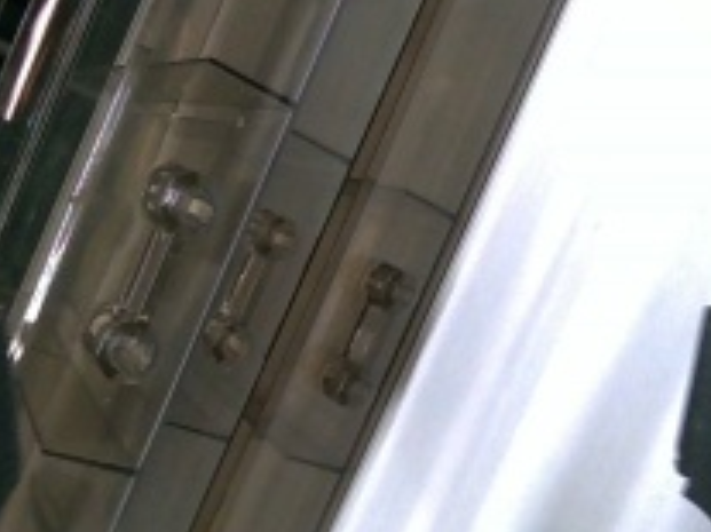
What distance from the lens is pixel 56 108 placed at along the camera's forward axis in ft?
0.455

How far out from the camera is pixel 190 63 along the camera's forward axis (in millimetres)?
152

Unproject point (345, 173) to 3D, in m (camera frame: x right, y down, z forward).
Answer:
(-0.003, -0.022, 0.175)

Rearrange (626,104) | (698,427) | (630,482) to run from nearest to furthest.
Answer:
(698,427)
(630,482)
(626,104)

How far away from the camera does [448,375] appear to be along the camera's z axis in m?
0.186

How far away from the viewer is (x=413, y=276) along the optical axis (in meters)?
0.180

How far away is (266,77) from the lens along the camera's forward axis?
0.161 m

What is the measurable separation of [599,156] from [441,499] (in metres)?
0.086

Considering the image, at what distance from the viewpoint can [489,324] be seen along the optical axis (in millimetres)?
182

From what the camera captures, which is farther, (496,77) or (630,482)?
(496,77)

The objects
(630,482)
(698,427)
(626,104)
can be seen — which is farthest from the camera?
(626,104)

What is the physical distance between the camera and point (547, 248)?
0.177m

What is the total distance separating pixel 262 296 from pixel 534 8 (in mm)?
101

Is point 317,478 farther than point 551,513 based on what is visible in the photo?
Yes

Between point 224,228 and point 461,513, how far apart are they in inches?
3.24

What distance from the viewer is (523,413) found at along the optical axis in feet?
0.541

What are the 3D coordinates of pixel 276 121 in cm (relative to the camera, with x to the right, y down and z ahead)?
(-1.8, -3.2, 16.4)

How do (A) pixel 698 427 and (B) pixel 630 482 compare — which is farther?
(B) pixel 630 482

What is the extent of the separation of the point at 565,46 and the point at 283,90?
0.078 metres

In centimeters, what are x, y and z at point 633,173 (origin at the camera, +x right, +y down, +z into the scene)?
(5.9, -2.0, 16.5)

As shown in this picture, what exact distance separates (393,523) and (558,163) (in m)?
0.096

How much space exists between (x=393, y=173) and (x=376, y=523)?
0.286 ft

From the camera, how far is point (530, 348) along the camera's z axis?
0.557 feet
